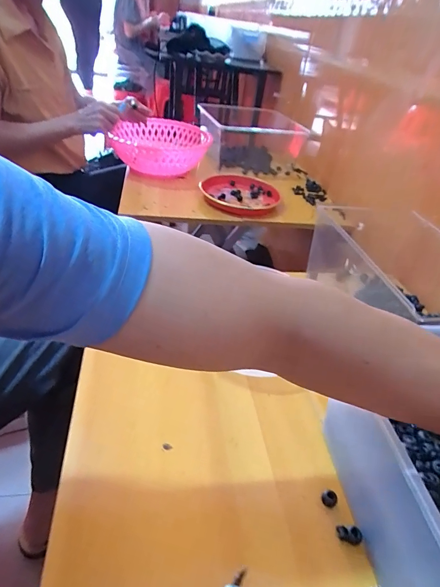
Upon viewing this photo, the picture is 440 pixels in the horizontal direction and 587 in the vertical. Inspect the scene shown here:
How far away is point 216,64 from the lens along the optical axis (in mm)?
1598

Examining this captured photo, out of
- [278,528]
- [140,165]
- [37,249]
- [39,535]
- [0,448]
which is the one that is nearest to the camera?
[37,249]

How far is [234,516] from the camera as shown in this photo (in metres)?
0.44

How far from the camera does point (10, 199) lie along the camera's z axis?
157mm

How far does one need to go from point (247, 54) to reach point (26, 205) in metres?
1.76

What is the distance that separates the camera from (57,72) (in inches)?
36.51

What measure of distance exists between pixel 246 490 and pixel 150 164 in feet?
2.80

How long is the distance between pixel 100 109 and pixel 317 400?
873mm

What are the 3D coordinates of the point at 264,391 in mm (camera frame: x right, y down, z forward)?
(59, 131, 468)

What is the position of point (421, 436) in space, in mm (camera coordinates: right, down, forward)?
(238, 168, 416)

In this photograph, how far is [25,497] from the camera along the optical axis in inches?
30.35

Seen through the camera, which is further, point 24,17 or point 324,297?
point 24,17

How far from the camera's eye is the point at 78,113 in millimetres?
924

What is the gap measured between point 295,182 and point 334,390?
1.00 metres

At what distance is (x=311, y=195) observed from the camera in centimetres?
106.2

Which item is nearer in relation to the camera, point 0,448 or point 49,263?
point 49,263

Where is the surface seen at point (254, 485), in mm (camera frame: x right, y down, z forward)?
(43, 244, 447)

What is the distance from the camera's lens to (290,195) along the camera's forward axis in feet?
3.50

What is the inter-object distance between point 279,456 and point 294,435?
31mm

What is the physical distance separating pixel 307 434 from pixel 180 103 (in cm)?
206.9

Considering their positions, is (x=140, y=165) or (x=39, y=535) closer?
(x=39, y=535)

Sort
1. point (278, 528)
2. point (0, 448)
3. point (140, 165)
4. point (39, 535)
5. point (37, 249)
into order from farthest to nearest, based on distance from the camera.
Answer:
point (140, 165), point (0, 448), point (39, 535), point (278, 528), point (37, 249)

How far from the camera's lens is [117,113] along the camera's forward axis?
921 mm
